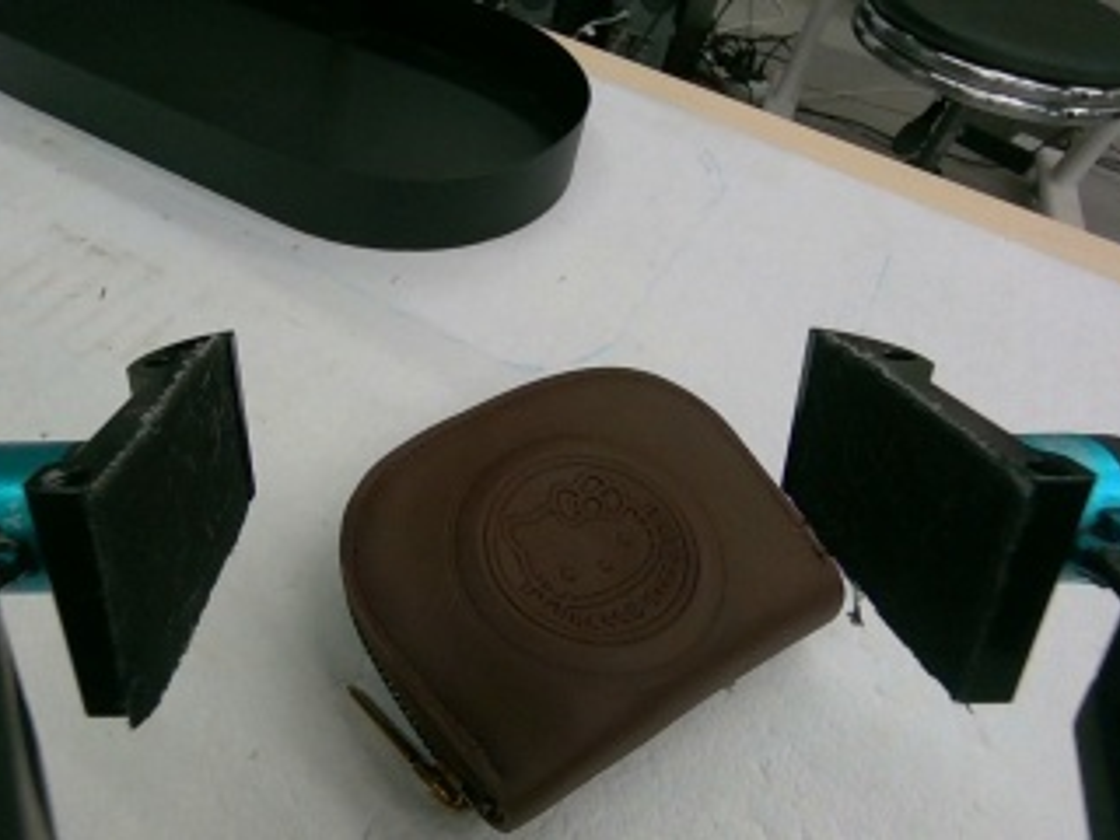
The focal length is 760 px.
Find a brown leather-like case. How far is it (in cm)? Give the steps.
Location: (586, 561)
Edges: (469, 414), (673, 720)
Apparent size = sqrt((673 - 469)^2 + (720 - 414)^2) = 368 px
True size: about 8.1 cm
Distance from the camera = focal length * true size / apparent size = 760 * 8.1 / 368 = 16.7 cm
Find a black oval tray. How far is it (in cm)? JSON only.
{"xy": [372, 117], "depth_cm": 32.8}
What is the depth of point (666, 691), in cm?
15.0
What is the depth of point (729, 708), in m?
0.174
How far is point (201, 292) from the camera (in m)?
0.249
